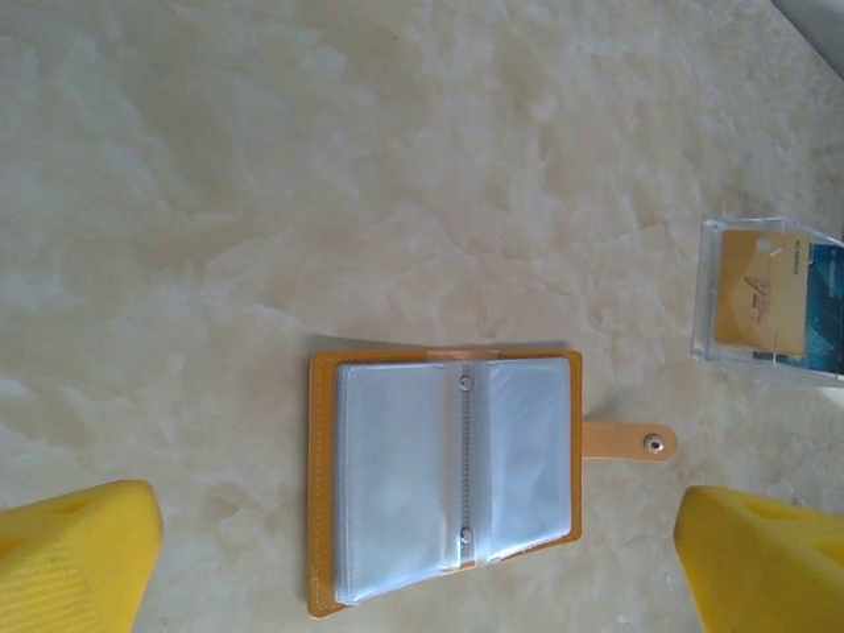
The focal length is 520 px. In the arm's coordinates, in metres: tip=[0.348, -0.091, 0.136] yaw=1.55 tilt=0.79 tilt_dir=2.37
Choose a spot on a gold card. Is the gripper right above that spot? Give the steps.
Gold card: pixel (760, 315)
Going straight down, the gripper lands at: (232, 437)
Error right in the picture ~ 0.347 m
Error up in the picture ~ 0.063 m
Picture right, in the arm's axes = (cos(yaw), sin(yaw)) = (cos(1.55), sin(1.55)) = (0.021, 1.000)
Picture up, in the arm's axes = (-sin(yaw), cos(yaw)) = (-1.000, 0.021)
Move = error right * picture right + error up * picture up = 0.347 * (0.021, 1.000) + 0.063 * (-1.000, 0.021) = (-0.056, 0.348) m
New position = tip + move = (0.348, -0.091) + (-0.056, 0.348) = (0.292, 0.257) m
Distance to move = sqrt((-0.056)**2 + 0.348**2) = 0.352 m
Lined up (within 0.02 m)? 0.352 >= 0.02, so no
